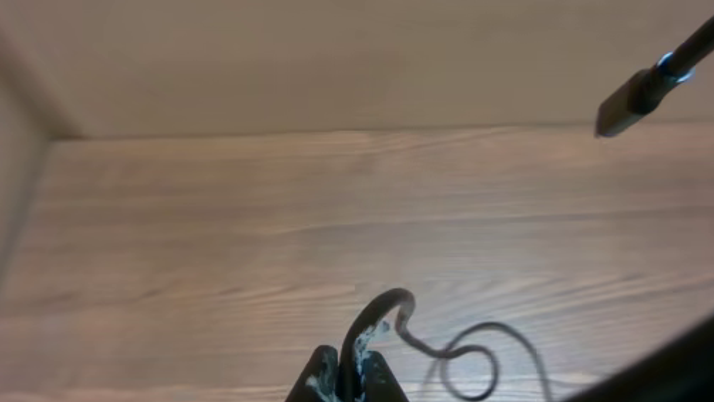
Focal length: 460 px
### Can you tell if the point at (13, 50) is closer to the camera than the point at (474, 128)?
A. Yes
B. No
A. Yes

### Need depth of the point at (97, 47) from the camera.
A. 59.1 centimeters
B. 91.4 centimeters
A. 59.1 centimeters

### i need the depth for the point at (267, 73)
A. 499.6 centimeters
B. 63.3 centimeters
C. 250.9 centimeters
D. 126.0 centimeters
B. 63.3 centimeters

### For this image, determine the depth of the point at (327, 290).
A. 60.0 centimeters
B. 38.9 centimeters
A. 60.0 centimeters

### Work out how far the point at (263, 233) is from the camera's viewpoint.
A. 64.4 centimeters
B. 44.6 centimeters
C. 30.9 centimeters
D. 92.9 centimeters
A. 64.4 centimeters

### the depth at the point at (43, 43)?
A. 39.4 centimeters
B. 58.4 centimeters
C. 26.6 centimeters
B. 58.4 centimeters

